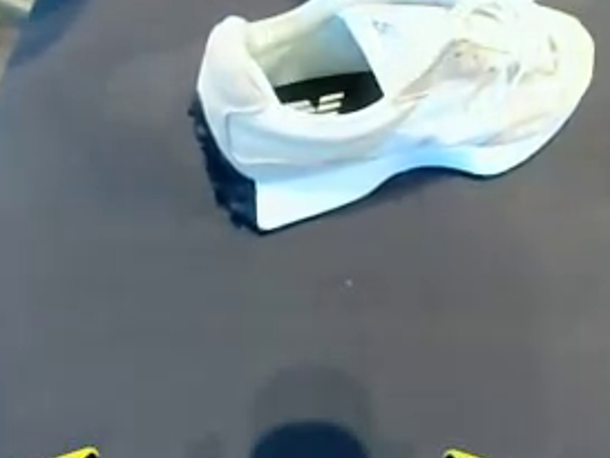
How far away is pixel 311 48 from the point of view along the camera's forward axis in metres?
0.263

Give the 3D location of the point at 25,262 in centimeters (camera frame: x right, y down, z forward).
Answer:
(-19.8, 1.9, 29.2)

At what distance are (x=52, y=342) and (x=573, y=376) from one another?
1.104 ft

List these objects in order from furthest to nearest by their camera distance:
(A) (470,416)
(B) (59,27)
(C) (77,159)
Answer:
(B) (59,27) → (C) (77,159) → (A) (470,416)

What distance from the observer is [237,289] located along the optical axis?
0.279m

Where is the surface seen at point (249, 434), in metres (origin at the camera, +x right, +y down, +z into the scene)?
(-0.031, 0.116, 0.247)

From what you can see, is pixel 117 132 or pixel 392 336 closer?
pixel 392 336

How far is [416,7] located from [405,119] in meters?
0.076

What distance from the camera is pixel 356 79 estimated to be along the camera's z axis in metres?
0.284

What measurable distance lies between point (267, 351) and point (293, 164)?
108 millimetres

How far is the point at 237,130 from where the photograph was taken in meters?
0.229

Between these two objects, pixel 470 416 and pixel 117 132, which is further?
pixel 117 132

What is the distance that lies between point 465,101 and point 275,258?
0.144 meters

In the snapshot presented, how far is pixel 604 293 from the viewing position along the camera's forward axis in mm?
269

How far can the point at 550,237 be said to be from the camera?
28.4 centimetres

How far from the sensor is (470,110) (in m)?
0.237

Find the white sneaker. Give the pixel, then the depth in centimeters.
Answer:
(398, 86), 22.2 centimeters

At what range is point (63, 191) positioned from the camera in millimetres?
312
